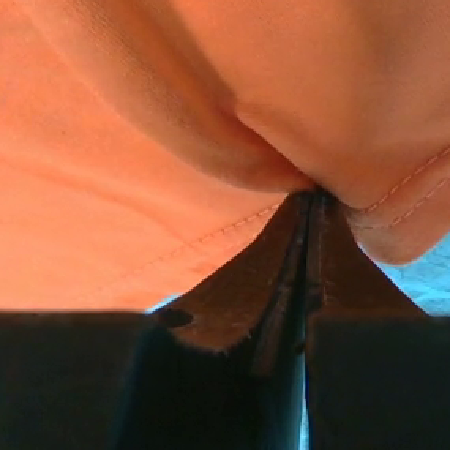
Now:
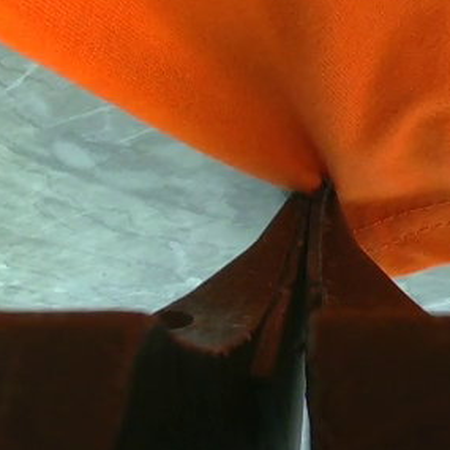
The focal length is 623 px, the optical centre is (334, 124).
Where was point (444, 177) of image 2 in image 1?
hidden
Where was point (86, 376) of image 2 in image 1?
on the gripper
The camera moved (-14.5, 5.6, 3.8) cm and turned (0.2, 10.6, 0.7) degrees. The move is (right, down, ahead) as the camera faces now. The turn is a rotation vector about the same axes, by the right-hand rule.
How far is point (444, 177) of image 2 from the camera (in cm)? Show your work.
Match in image 1: hidden, so can't triangulate
Depth ≈ 14.7 cm
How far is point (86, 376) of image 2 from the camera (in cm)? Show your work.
Match in image 1: it moves with the camera, so can't triangulate
Depth ≈ 3.2 cm
